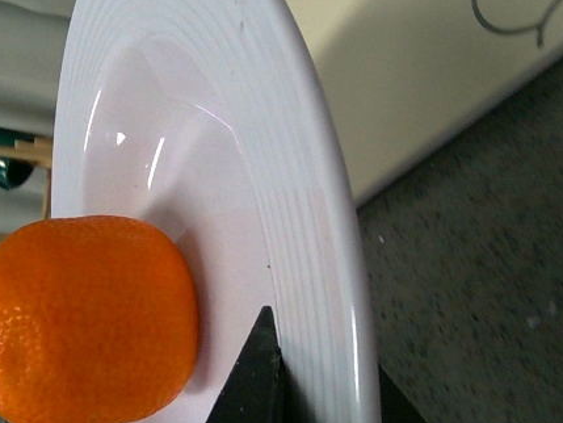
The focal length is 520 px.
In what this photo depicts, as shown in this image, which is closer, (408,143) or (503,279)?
(503,279)

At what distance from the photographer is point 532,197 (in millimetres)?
188

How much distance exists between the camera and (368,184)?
26.0 cm

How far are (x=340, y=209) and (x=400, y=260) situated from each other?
17.8 cm

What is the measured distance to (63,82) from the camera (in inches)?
8.15

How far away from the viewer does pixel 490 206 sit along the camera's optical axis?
0.201 metres

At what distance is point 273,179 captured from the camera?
0.082 m

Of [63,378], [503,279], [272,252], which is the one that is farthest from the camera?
[503,279]

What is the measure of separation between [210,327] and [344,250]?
0.342 ft

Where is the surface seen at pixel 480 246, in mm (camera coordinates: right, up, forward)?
(75, -13, 204)

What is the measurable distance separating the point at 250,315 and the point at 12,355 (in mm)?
64

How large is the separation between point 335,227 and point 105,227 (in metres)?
0.115

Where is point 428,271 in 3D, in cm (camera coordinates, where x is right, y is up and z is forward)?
(6.1, -2.5, 22.6)

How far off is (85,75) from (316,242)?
0.150 m

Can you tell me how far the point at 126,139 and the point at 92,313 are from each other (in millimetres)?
75

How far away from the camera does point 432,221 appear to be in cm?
22.5

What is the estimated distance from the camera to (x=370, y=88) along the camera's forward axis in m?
0.265

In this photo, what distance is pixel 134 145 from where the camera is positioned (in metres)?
0.191

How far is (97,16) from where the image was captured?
0.538ft

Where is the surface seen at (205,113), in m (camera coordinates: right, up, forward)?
(-0.023, 0.029, 0.153)

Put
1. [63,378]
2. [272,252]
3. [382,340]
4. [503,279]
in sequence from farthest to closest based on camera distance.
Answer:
[382,340] → [503,279] → [63,378] → [272,252]

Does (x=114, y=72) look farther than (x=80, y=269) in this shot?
Yes

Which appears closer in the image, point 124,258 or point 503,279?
point 124,258
